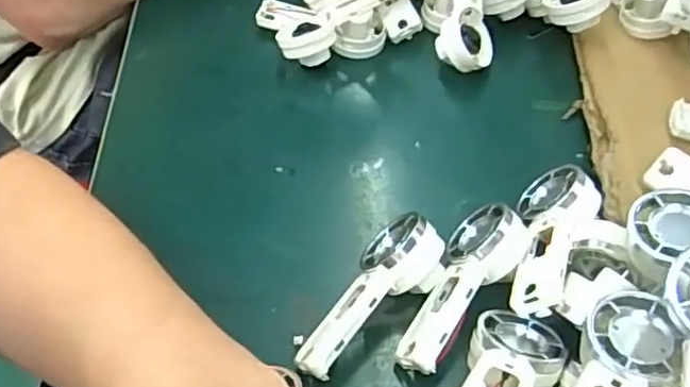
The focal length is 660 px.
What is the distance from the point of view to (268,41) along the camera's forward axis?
0.482m

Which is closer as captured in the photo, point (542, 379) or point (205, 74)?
point (542, 379)

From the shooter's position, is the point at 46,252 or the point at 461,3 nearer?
the point at 46,252

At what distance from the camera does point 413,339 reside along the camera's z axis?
30.4 cm

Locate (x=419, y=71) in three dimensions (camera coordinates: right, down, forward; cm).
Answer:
(5.1, -8.4, 45.4)

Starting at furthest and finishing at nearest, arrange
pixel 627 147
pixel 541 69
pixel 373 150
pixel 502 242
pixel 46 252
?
pixel 541 69 > pixel 373 150 > pixel 627 147 > pixel 502 242 > pixel 46 252

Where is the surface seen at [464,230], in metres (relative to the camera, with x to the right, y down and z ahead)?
(0.061, 0.019, 0.340)

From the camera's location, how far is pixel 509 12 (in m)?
0.465

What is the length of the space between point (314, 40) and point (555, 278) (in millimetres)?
227

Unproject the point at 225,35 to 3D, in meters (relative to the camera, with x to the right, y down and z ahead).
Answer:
(-0.089, -0.118, 0.492)

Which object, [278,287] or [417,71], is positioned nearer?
[278,287]

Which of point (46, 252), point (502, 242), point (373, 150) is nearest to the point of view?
point (46, 252)

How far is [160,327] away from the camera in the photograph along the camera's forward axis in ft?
0.783

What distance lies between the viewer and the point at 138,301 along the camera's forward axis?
25.0cm

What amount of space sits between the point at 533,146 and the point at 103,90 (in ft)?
1.530

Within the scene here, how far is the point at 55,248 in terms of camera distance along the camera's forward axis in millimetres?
269

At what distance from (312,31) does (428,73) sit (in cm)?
8.5

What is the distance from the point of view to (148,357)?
226 mm

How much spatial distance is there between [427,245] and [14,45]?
1.736ft

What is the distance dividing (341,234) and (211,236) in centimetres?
7.3

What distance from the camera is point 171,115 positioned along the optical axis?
0.443 m

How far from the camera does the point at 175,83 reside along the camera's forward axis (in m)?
0.465

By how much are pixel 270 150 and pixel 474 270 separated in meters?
0.163
